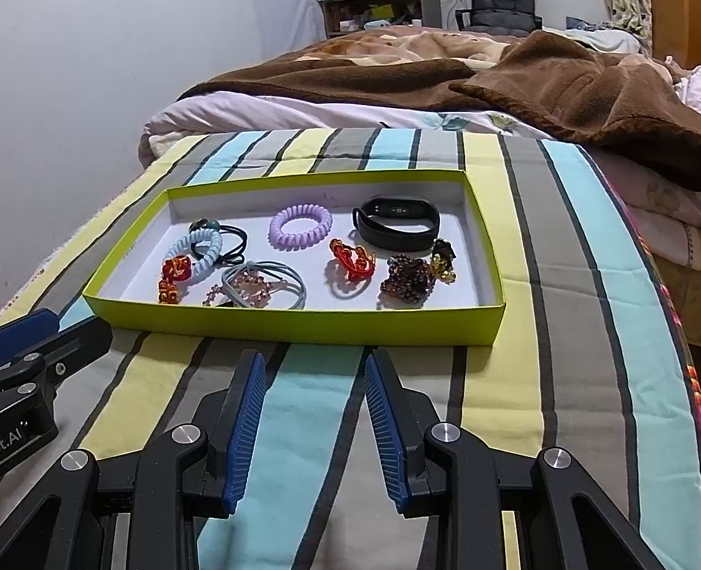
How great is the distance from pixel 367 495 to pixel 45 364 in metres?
0.146

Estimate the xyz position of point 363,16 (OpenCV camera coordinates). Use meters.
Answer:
(0.135, -1.816, 2.106)

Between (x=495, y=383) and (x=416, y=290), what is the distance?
0.242ft

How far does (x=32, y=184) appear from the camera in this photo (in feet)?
2.907

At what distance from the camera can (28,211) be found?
35.51 inches

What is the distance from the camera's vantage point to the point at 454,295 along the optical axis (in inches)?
9.30

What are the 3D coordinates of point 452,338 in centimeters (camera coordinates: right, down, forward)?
(5.7, 3.0, 20.3)

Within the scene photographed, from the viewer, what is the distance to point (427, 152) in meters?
0.382

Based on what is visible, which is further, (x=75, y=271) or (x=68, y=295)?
(x=75, y=271)

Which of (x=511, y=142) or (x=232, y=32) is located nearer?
(x=511, y=142)

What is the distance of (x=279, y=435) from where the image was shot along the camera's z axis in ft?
0.587

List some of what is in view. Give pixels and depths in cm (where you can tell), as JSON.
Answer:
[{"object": "purple coil hair tie", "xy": [301, 225]}, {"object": "shallow lime-green box", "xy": [290, 325], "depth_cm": 20.7}, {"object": "black wristband", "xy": [396, 221]}, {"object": "light-blue coil tie", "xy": [199, 248]}]

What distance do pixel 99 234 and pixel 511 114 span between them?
620mm

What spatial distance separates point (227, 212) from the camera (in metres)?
0.332

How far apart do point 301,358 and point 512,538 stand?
0.150 meters

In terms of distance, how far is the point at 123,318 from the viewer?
228mm

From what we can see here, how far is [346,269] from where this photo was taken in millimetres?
245

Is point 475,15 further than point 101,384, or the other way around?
point 475,15
